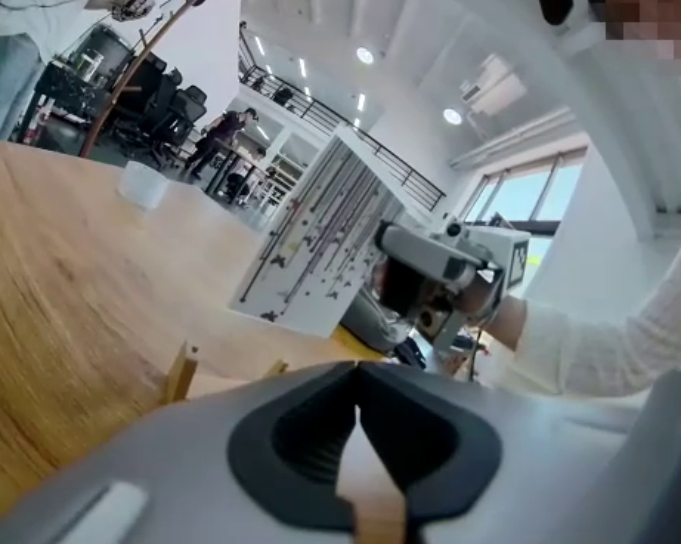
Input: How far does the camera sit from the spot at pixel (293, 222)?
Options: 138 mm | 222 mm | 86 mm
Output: 138 mm
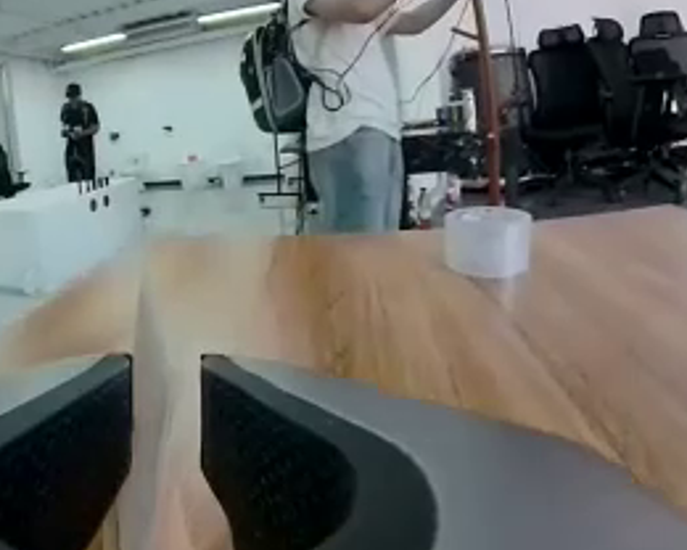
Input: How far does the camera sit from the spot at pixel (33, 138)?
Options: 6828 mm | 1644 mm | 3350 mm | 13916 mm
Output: 3350 mm
